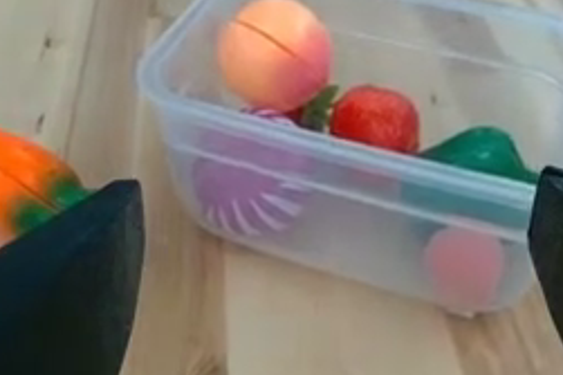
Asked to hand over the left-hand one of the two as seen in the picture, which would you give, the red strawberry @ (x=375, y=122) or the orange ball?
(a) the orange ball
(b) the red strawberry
a

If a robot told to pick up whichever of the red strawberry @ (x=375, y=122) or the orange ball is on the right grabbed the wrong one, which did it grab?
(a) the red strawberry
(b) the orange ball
b

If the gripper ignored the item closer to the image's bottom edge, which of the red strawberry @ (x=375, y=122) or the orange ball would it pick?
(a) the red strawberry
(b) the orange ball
b

